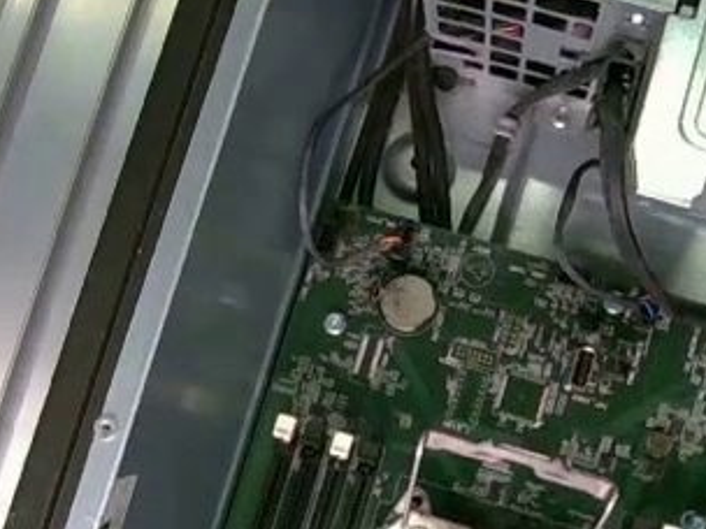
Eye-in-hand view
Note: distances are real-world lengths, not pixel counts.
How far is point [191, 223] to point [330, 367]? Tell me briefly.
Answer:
approx 5.9 inches
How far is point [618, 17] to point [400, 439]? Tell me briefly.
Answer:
approx 6.3 inches
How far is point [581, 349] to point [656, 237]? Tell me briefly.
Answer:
approx 2.4 inches
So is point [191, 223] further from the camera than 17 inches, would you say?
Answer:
no
